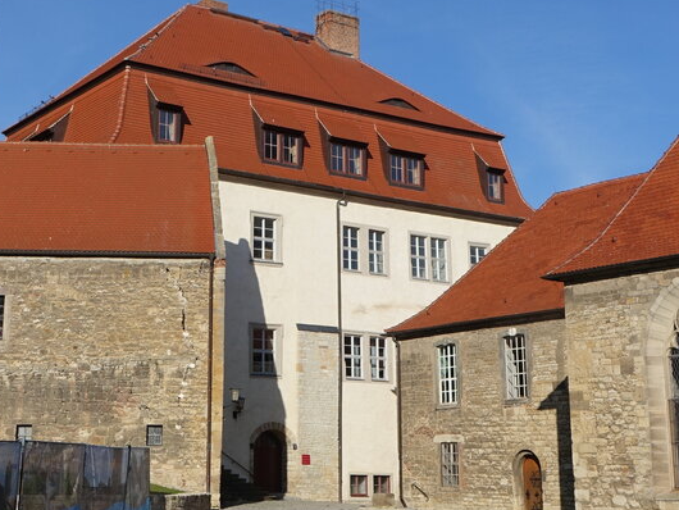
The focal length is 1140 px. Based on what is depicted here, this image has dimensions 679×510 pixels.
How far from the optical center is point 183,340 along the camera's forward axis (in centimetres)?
2585

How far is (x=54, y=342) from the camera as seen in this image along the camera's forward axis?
25.8 metres

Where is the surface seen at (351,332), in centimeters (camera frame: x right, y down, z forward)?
(34, 226, 3360)

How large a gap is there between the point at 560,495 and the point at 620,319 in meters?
6.03

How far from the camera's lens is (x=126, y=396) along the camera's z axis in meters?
25.6

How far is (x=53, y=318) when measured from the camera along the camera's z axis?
1022 inches

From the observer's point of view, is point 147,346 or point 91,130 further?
point 91,130

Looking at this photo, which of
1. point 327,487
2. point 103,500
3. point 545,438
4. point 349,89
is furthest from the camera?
point 349,89

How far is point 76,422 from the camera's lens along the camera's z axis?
25.5 m

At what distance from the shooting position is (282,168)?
3399 cm

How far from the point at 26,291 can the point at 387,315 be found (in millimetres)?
12064

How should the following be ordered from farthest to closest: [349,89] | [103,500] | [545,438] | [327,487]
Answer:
[349,89] > [327,487] > [545,438] > [103,500]

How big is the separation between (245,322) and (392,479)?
650cm

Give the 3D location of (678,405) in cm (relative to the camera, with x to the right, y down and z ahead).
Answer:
(573, 253, 1966)

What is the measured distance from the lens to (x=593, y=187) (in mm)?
30045

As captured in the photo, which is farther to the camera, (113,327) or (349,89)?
(349,89)

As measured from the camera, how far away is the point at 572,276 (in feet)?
69.3

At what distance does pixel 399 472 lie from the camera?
31.8 m

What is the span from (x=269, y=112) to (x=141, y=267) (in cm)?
1019

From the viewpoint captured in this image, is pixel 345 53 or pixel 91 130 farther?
pixel 345 53

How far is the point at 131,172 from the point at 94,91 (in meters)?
6.88

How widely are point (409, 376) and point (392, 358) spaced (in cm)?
429

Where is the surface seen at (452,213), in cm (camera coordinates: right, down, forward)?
(366, -137, 3701)
